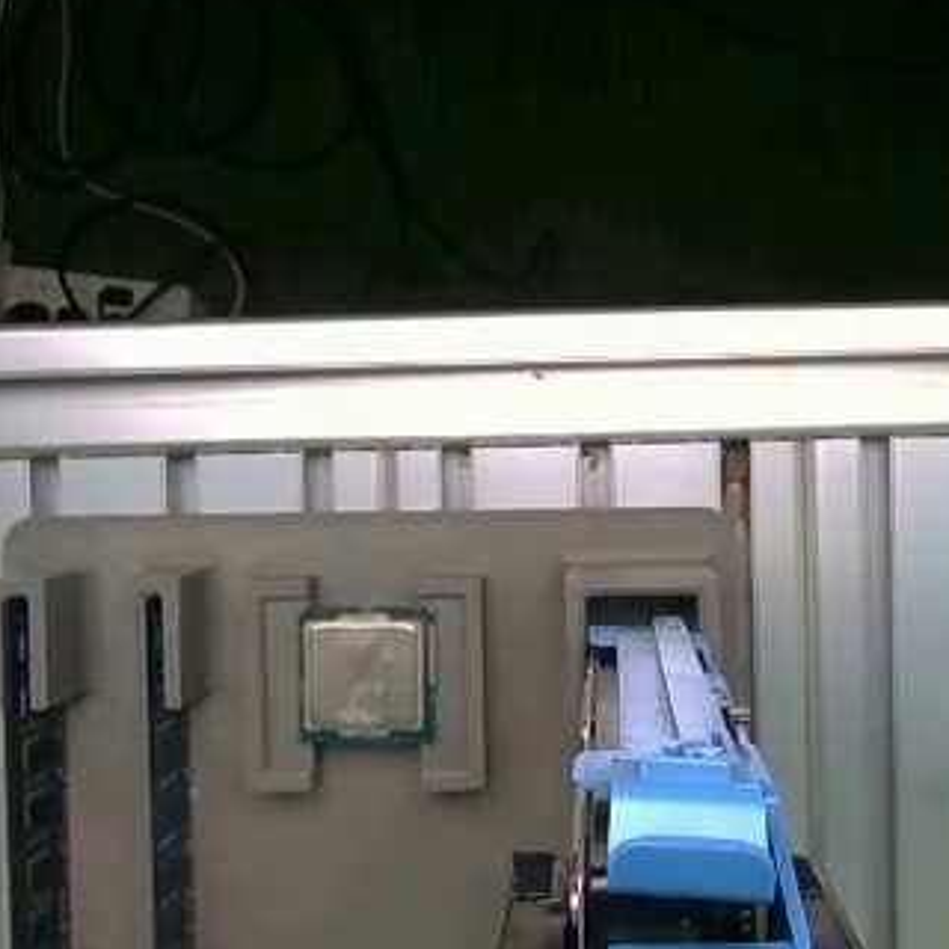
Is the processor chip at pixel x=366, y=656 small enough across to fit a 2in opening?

yep

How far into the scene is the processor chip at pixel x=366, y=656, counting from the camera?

roughly 31.6cm

